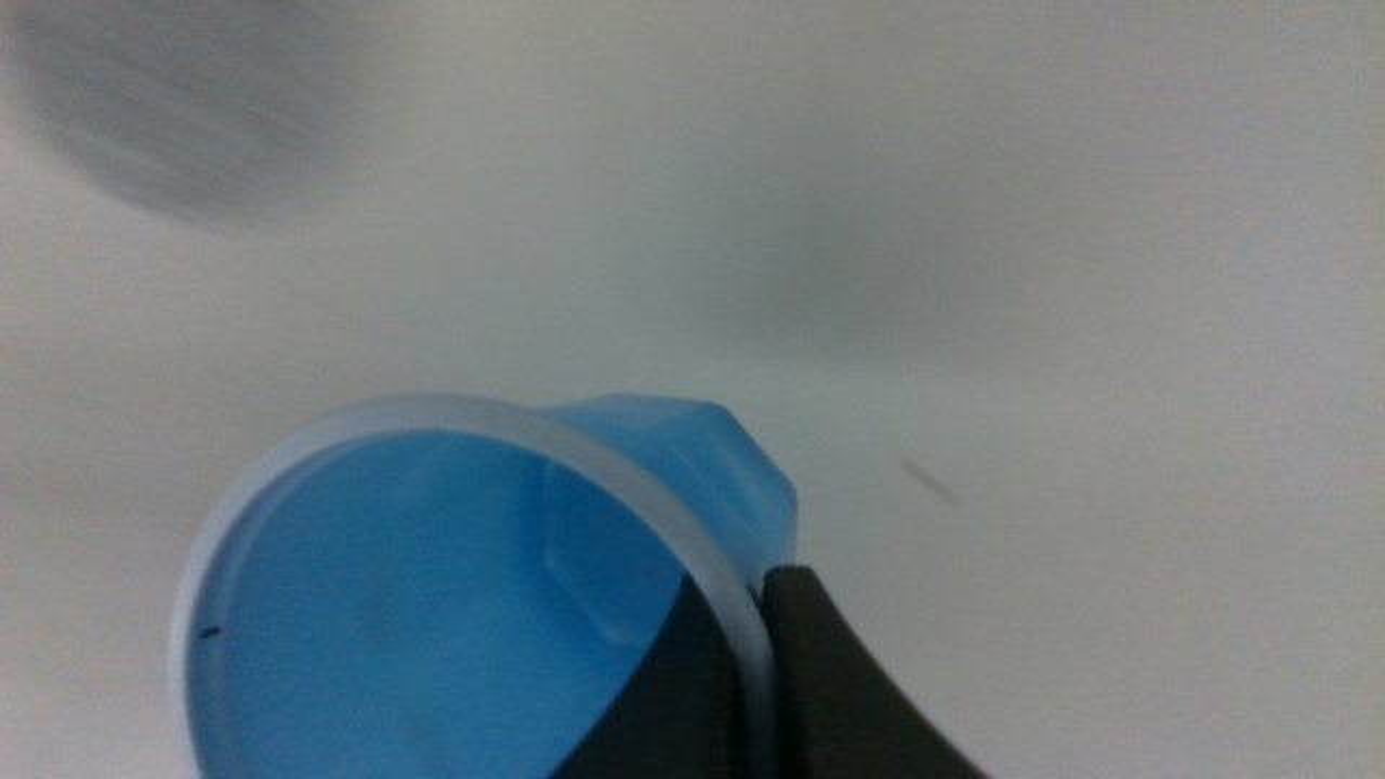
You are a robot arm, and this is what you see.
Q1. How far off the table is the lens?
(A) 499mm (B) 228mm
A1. B

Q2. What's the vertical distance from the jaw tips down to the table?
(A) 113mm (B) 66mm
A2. A

